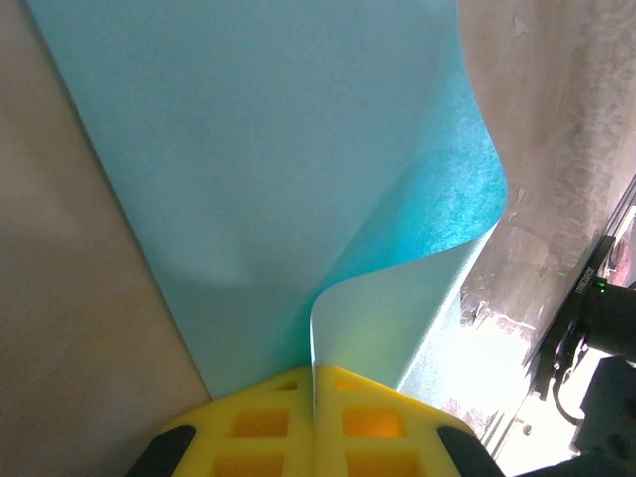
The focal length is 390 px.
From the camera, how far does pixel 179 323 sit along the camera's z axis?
0.215ft

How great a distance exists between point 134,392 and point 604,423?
0.431ft

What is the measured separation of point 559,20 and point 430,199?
0.377 feet

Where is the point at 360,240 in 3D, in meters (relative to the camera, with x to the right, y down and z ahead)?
(0.012, 0.000, 0.095)

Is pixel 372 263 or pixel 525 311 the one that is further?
pixel 525 311

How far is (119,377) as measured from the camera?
0.197 ft

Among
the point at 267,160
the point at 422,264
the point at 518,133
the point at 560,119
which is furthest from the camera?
the point at 560,119

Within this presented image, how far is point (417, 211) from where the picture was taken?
0.111m

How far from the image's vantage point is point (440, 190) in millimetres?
118

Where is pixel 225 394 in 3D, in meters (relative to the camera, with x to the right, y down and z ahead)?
(-0.017, 0.030, 0.077)

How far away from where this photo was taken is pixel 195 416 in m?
0.067

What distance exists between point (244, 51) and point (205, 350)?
0.052 m

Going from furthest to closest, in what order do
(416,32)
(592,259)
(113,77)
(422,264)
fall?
(592,259) > (422,264) > (416,32) > (113,77)

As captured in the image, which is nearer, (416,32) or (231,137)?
(231,137)

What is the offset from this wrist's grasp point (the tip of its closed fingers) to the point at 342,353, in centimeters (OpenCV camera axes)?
(0.7, -0.6, 0.7)

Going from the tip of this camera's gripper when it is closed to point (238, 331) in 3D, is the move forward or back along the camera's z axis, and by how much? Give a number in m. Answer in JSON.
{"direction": "back", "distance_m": 0.019}

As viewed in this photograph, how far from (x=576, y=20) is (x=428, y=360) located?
0.168 m

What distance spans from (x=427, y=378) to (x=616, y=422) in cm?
5.7

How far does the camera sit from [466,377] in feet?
0.606

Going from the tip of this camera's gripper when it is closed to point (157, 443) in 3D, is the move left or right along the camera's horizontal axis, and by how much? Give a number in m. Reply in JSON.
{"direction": "left", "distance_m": 0.024}

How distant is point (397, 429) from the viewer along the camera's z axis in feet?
0.227

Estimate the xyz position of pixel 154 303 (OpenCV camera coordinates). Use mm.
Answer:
(-25, 10, 62)

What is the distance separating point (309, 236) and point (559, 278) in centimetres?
28.3

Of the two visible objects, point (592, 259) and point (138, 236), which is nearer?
point (138, 236)

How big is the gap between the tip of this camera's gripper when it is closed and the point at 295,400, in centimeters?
2.2

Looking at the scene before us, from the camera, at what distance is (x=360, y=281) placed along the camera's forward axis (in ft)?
0.324

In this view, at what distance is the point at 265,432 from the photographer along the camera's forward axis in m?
0.073
